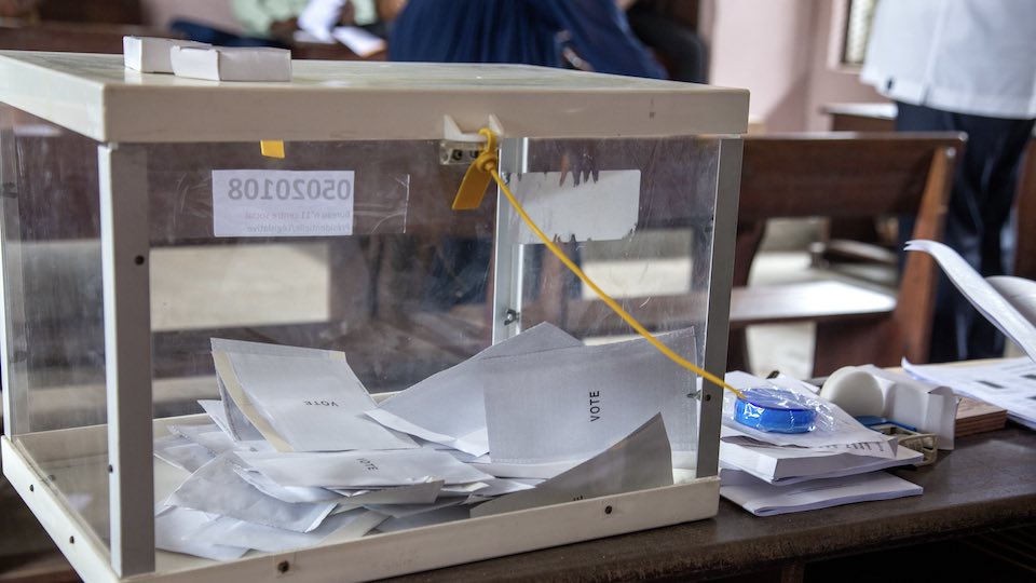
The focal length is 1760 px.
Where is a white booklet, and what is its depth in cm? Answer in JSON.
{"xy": [810, 491], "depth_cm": 129.2}
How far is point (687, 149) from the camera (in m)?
1.200
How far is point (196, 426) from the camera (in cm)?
132.1
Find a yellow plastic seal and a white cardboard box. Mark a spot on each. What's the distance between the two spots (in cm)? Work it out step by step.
Yellow plastic seal: pixel (477, 194), depth ≈ 116.4 cm
White cardboard box: pixel (232, 63), depth ≈ 106.6 cm
Difference across the image ≈ 16.4 cm
Depth difference = 116.4 − 106.6 = 9.8 cm
Distance = √(difference across the image² + depth difference²) = √(16.4² + 9.8²) = 19.1 cm
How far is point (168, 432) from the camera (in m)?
1.308
